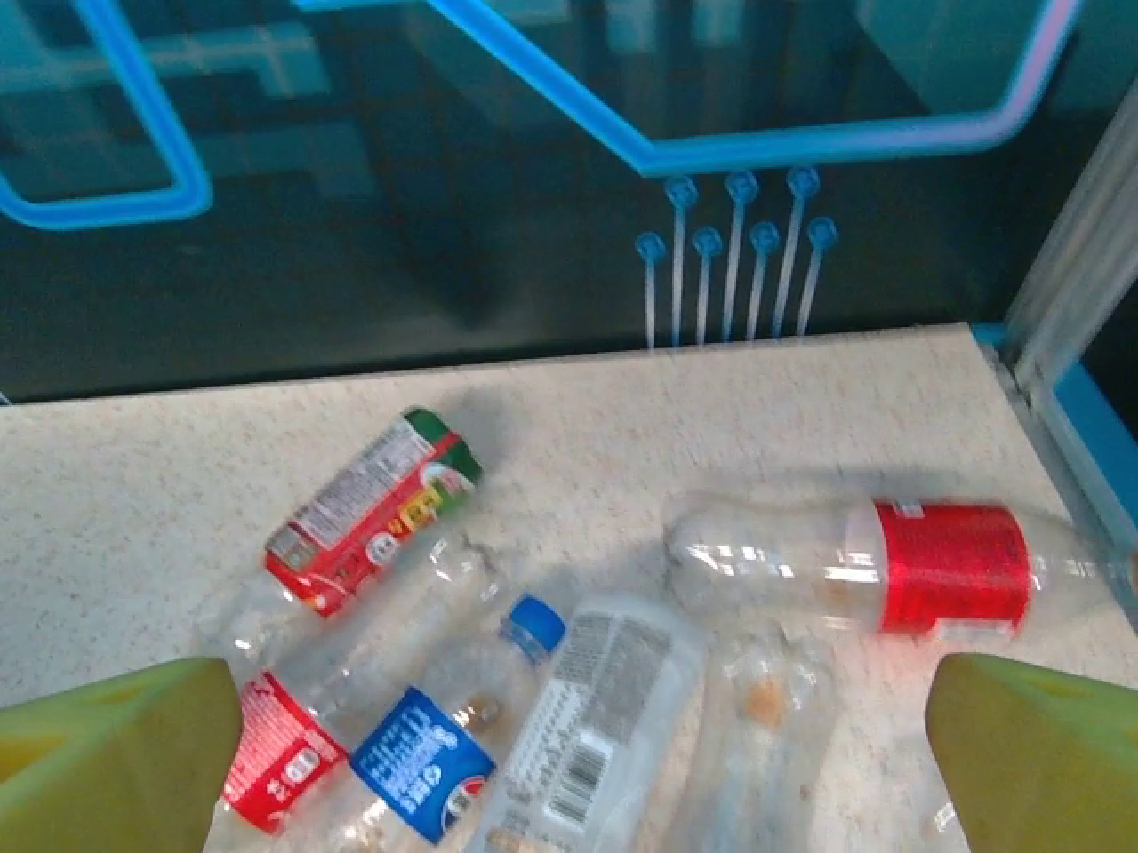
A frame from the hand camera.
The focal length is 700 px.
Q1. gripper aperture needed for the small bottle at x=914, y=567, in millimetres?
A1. Roughly 62 millimetres.

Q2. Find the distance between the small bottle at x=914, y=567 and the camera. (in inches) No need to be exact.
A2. Roughly 13 inches.

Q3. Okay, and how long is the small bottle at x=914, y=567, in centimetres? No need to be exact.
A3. Roughly 21 centimetres.

